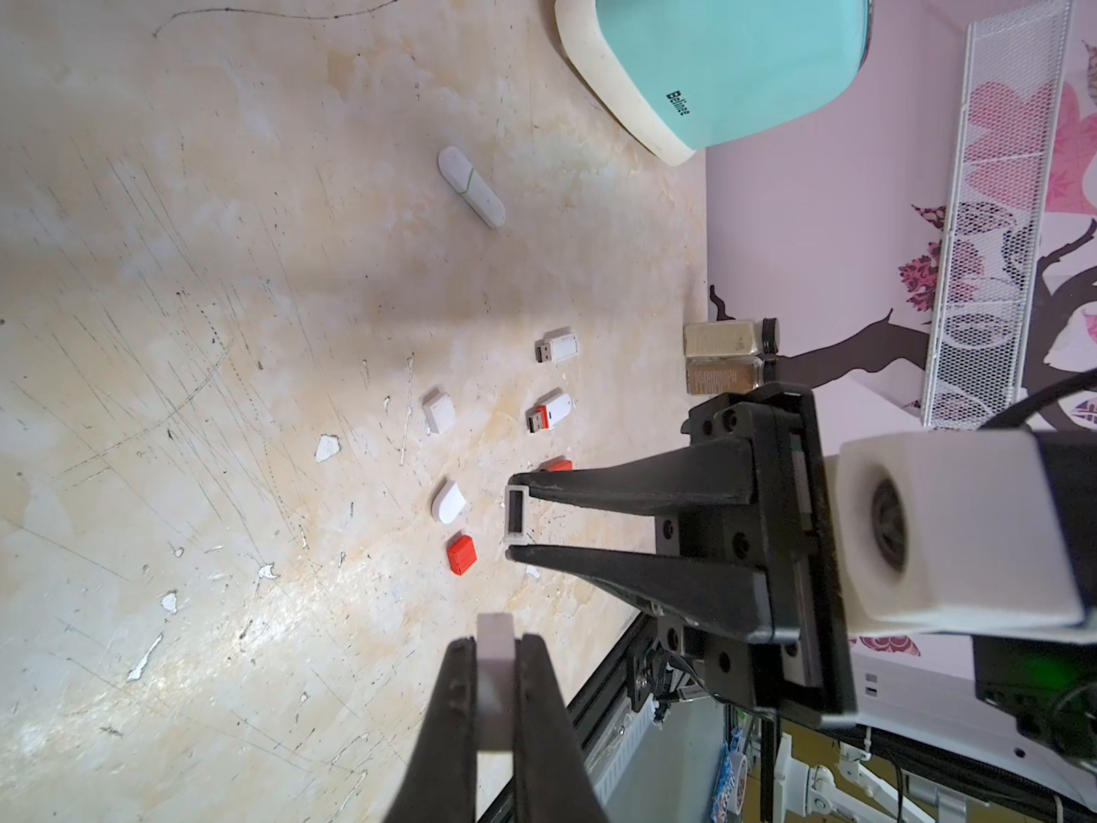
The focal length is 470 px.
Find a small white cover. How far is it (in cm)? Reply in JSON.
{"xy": [495, 657], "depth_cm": 8.5}
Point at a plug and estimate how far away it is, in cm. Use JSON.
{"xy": [516, 494], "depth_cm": 16.9}
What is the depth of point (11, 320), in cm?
13.9
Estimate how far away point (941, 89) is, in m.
0.574
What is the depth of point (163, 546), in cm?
17.1
